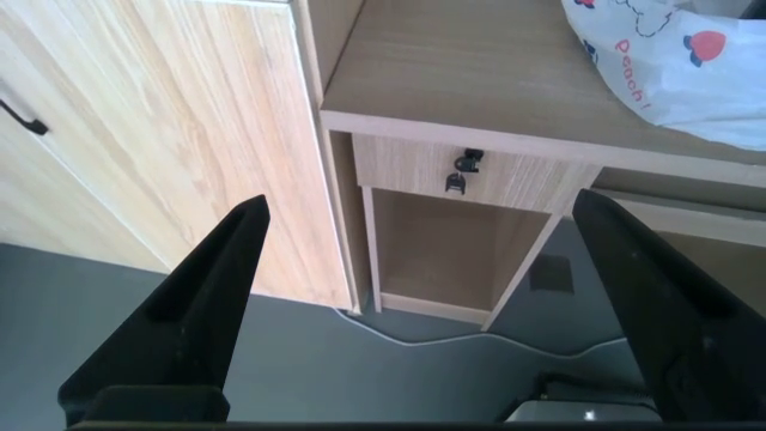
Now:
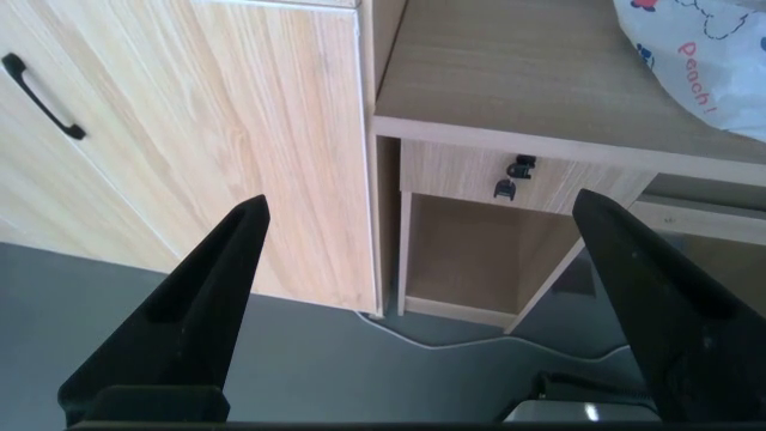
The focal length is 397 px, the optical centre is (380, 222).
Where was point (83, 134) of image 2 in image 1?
[45, 129]
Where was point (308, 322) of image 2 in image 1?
[286, 319]
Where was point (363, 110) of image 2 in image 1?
[310, 105]
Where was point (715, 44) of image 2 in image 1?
[645, 42]
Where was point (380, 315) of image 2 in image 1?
[357, 312]
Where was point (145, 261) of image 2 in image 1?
[124, 258]
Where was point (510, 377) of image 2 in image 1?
[485, 374]
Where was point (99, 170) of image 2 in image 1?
[66, 165]
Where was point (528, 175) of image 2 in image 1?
[475, 169]
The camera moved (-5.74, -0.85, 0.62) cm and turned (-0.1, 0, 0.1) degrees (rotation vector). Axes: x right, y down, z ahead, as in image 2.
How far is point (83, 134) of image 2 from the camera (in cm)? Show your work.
In image 1: (45, 129)
Lens distortion: small
Corrected for the turn = (45, 129) rotated by (0.1, 0, -0.1) degrees = (45, 129)
Disparity in x = 45 - 83 = -38 px
Pixels from centre = 45 - 380 = -335 px
Depth = (focal length * move right - pixels from centre * move ahead) / disparity = (397 * (-5.74) - (-335) * 0.62) / (-38) = (-2278.78 - (-207.7)) / (-38) = -2071.08 / (-38) = 54.5 cm
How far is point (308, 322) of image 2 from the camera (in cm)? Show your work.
In image 1: (286, 319)
Lens distortion: small
Corrected for the turn = (286, 319) rotated by (0.1, 0, -0.1) degrees = (286, 318)
Disparity in x = 286 - 308 = -22 px
Pixels from centre = 286 - 380 = -94 px
Depth = (focal length * move right - pixels from centre * move ahead) / disparity = (397 * (-5.74) - (-94) * 0.62) / (-22) = (-2278.78 - (-58.28)) / (-22) = -2220.5 / (-22) = 100.9 cm
